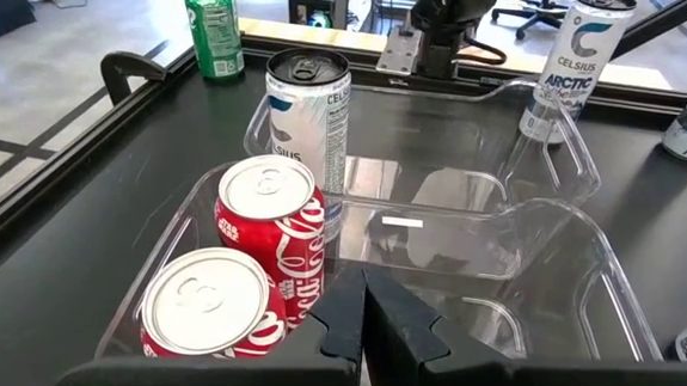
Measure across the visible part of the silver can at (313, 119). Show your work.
Physical size ≈ 5.1 cm
Opposite edges: (270, 117), (346, 122)
Size in the image = √((346 - 270)² + (122 - 117)²) = 76 px
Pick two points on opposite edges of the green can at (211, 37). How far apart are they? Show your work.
Physical size ≈ 6.2 cm
Opposite edges: (194, 40), (239, 34)
Size in the image = √((239 - 194)² + (40 - 34)²) = 45 px
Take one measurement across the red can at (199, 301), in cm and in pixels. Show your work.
Physical size ≈ 6.0 cm
Opposite edges: (142, 300), (283, 304)
Size in the image = √((283 - 142)² + (304 - 300)²) = 141 px
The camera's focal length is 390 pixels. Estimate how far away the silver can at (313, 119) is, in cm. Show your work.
Distance = focal length · physical size / size in the image = 390 · 5.1 / 76 = 26.2 cm
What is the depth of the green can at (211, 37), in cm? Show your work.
Distance = focal length · physical size / size in the image = 390 · 6.2 / 45 = 53.7 cm
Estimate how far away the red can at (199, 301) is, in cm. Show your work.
Distance = focal length · physical size / size in the image = 390 · 6.0 / 141 = 16.6 cm
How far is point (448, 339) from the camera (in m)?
0.07
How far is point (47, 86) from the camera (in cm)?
221.2
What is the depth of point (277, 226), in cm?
20.3
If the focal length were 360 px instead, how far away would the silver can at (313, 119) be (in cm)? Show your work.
Distance = focal length · physical size / size in the image = 360 · 5.1 / 76 = 24.2 cm
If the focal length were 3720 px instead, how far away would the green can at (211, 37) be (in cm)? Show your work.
Distance = focal length · physical size / size in the image = 3720 · 6.2 / 45 = 512.5 cm
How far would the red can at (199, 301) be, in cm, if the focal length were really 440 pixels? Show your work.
Distance = focal length · physical size / size in the image = 440 · 6.0 / 141 = 18.7 cm
